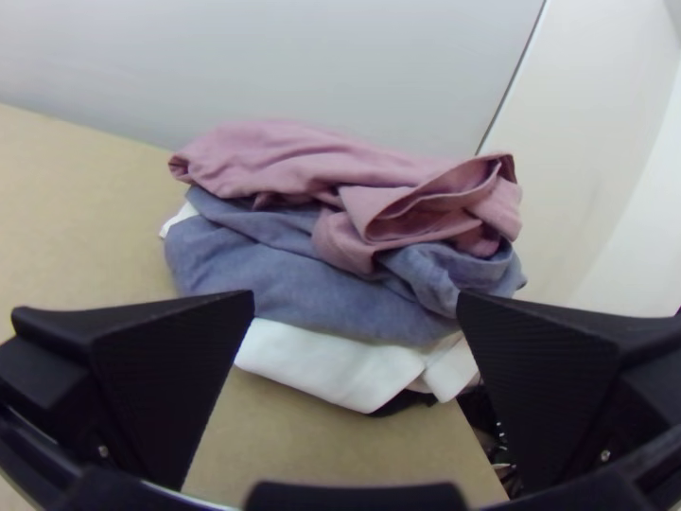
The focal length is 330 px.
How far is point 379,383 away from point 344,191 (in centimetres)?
12.3

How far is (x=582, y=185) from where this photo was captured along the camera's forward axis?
33.95 inches

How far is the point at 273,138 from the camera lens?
0.864 feet

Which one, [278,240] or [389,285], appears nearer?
[389,285]

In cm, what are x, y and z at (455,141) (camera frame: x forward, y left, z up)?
(67.4, -26.1, 25.6)

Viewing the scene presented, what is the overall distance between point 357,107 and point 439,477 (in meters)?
0.599

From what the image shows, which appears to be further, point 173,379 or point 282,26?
point 282,26

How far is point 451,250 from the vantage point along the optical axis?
0.174 meters

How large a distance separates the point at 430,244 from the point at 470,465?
189 mm

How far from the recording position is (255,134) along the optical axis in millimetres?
273

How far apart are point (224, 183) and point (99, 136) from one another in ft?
1.221

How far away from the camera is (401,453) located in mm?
204

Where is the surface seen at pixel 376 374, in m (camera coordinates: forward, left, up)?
(0.195, -0.022, -0.075)

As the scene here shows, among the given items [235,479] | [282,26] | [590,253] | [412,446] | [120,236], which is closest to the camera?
[235,479]

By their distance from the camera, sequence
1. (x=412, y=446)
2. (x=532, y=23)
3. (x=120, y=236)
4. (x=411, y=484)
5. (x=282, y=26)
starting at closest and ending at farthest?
(x=411, y=484) < (x=412, y=446) < (x=120, y=236) < (x=282, y=26) < (x=532, y=23)

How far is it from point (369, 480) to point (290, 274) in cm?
14.8

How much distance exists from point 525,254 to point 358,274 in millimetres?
983

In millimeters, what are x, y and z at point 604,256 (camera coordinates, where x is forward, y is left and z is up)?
(1097, -1170, -47)

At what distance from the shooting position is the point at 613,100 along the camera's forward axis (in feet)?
2.274

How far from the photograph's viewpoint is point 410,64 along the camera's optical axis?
55.1cm

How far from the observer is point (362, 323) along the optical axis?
0.611 feet

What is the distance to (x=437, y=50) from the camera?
54.2 centimetres

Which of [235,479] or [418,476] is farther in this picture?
[418,476]
